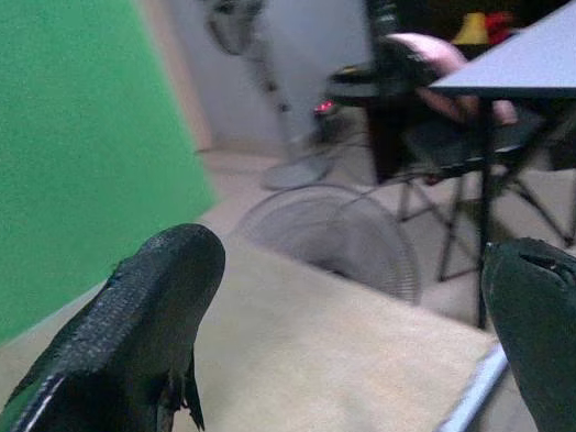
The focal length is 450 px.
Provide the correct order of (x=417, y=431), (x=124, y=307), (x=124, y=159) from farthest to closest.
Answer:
(x=124, y=159) → (x=417, y=431) → (x=124, y=307)

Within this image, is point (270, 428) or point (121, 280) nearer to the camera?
point (121, 280)

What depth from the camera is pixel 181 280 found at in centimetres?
7.9

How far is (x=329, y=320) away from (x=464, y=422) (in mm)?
118

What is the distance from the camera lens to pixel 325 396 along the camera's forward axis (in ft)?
0.882

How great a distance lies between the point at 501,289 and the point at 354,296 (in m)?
0.251

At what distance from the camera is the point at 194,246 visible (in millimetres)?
87

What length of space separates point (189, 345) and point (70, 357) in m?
0.029

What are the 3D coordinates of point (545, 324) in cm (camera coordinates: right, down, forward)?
(4.5, 1.9, 7.5)

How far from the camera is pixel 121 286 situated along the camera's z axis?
0.232 feet

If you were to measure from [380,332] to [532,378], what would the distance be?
0.227 metres

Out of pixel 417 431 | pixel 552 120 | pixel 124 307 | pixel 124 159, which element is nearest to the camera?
pixel 124 307

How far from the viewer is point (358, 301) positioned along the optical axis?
13.09 inches

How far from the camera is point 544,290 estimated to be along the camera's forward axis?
0.248 feet

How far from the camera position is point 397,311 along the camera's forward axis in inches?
12.26

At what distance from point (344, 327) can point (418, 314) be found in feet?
0.170

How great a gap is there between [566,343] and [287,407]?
0.750ft

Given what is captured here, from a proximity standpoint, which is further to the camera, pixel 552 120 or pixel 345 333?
pixel 552 120

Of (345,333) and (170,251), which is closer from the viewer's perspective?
(170,251)

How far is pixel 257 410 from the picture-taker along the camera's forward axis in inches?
10.86

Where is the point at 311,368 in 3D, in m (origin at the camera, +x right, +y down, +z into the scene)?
(0.016, 0.100, 0.291)

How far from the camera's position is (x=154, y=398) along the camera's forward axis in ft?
0.232

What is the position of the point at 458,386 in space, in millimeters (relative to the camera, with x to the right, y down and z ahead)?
(98, 98, 249)
